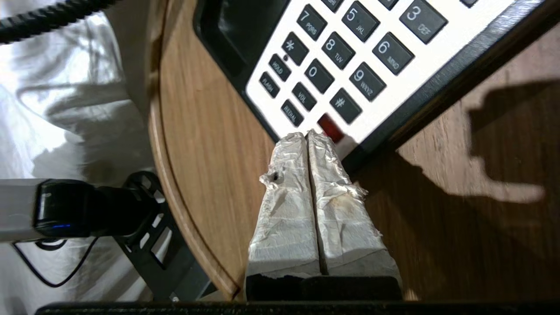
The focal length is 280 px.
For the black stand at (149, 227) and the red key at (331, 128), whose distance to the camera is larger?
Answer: The black stand
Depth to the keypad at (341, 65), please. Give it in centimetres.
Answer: 12.7cm
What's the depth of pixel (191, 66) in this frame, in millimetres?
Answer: 259mm
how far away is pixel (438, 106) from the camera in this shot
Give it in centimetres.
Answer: 13.9cm
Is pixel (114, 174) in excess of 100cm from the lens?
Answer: No
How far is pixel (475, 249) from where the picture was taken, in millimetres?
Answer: 140mm
